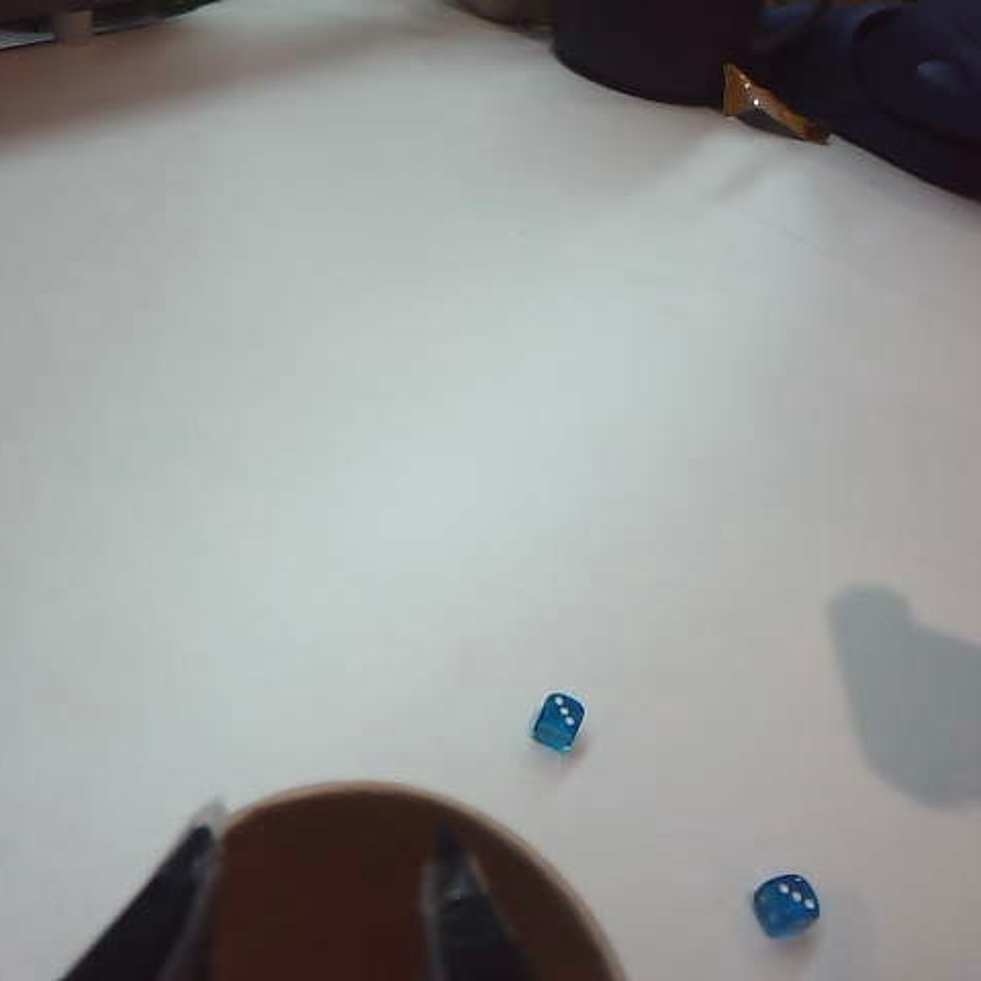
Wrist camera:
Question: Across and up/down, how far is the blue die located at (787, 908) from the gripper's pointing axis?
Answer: right 10.3cm / down 12.7cm

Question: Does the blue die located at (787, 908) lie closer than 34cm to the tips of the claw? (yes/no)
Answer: yes

